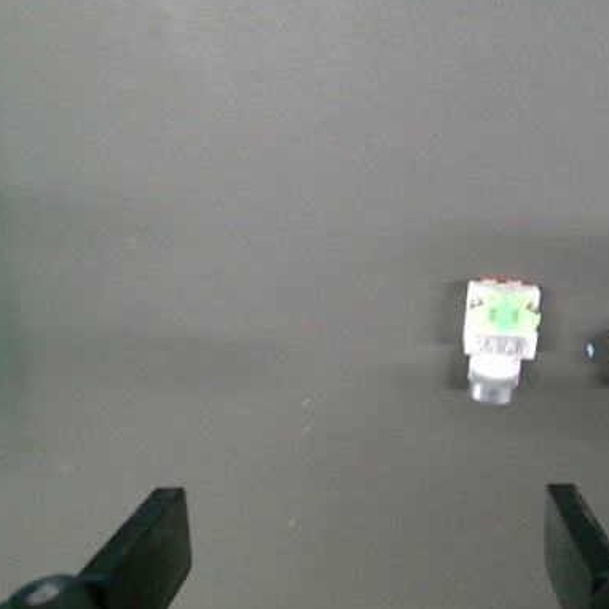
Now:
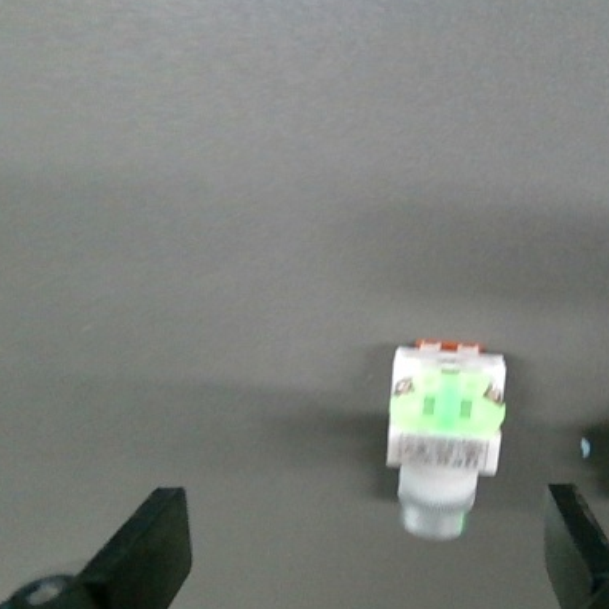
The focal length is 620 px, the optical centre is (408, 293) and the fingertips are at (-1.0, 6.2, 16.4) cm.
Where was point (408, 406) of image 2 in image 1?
[479, 315]
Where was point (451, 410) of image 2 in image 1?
[506, 317]
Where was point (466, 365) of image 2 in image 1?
[514, 290]
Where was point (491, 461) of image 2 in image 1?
[531, 351]
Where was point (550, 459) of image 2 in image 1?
[567, 357]
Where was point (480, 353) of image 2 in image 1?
[522, 284]
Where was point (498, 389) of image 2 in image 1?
[535, 304]
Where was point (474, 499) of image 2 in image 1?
[518, 377]
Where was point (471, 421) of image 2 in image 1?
[518, 324]
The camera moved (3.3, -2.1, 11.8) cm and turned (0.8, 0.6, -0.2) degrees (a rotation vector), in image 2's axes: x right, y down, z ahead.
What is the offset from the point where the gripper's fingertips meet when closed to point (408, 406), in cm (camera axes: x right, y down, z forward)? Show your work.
In image 1: (479, 315)
Lens distortion: small
Corrected for the turn = (479, 315) rotated by (-0.8, -0.6, 0.2) degrees = (472, 324)
Shift in y = 324 - 406 = -82 px
Pixels from centre = 324 - 293 = 31 px
Depth = (focal length · move down - pixels from centre · move ahead) / shift = (620 · (-2.1) - 31 · 11.8) / (-82) = (-1302 - 365.8) / (-82) = -1667.8 / (-82) = 20.3 cm
Right of the camera = (x - centre x) · depth / focal length = (408 - 408) · 20.3 / 620 = 0.0 cm
Down from the camera = (y - centre y) · depth / focal length = (406 - 293) · 20.3 / 620 = 3.7 cm
From the fingertips = (right, down, depth) - fingertips = (0.0, 3.7, 20.3) - (-1.0, 6.2, 16.4) = (1.0, -2.5, 3.9) cm
Is that point where the fingertips would close? no
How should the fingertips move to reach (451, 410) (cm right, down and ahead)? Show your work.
In image 1: (506, 317)
Lens distortion: small
Corrected for the turn = (506, 317) rotated by (-0.8, -0.6, 0.2) degrees = (499, 326)
Shift in y = 326 - 410 = -84 px
Pixels from centre = 326 - 293 = 33 px
Depth = (focal length · move down - pixels from centre · move ahead) / shift = (620 · (-2.1) - 33 · 11.8) / (-84) = (-1302 - 389.4) / (-84) = -1691.4 / (-84) = 20.1 cm
Right of the camera = (x - centre x) · depth / focal length = (451 - 408) · 20.1 / 620 = 1.4 cm
Down from the camera = (y - centre y) · depth / focal length = (410 - 293) · 20.1 / 620 = 3.8 cm
From the fingertips = (right, down, depth) - fingertips = (1.4, 3.8, 20.1) - (-1.0, 6.2, 16.4) = (2.4, -2.4, 3.7) cm
Is that point where the fingertips would close? no
